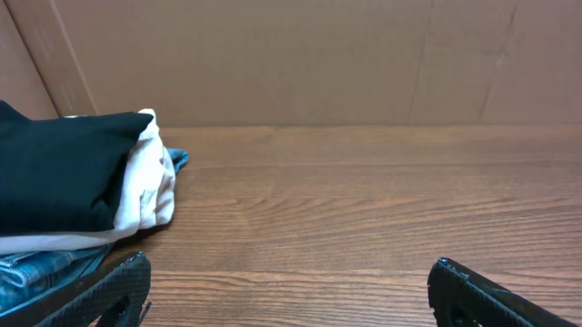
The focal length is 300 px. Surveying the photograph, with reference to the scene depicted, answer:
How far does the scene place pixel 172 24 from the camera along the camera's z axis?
528 mm

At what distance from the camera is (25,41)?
553 mm

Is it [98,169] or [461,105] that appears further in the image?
[461,105]

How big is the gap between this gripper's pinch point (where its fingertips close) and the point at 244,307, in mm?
198

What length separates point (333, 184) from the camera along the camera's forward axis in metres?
0.43

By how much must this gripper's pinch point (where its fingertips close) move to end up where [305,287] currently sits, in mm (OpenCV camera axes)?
(13, 84, 185)

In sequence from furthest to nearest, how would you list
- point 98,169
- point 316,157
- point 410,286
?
point 316,157 > point 410,286 > point 98,169

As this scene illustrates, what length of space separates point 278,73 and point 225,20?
13.0 cm

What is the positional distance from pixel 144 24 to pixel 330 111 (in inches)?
15.07

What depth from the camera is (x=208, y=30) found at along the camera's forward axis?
532mm

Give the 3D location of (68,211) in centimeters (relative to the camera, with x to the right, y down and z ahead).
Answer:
(-17.5, 3.7, 22.9)

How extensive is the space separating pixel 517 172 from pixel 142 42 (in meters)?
0.68

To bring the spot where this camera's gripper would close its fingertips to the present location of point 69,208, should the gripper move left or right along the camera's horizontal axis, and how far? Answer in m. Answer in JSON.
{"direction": "left", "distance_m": 0.173}

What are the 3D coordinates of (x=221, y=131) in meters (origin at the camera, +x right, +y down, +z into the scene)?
(-0.145, -0.068, 0.605)

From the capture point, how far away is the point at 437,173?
17.74 inches

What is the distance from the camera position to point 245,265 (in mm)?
305

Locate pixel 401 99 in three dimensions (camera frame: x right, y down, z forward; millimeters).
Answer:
(218, -129, 587)

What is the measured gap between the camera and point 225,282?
0.29 meters

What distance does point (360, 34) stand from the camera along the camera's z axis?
20.76 inches

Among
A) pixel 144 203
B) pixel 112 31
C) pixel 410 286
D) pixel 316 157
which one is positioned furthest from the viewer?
pixel 112 31

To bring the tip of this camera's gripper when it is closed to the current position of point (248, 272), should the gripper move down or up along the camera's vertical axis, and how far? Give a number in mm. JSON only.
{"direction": "down", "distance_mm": 76}

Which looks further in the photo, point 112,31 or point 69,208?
point 112,31

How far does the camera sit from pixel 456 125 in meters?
0.60

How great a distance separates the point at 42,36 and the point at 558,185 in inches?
35.37

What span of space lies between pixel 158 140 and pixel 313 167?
0.23 meters

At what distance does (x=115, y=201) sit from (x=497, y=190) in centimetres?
47.2

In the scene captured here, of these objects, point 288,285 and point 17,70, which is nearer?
point 288,285
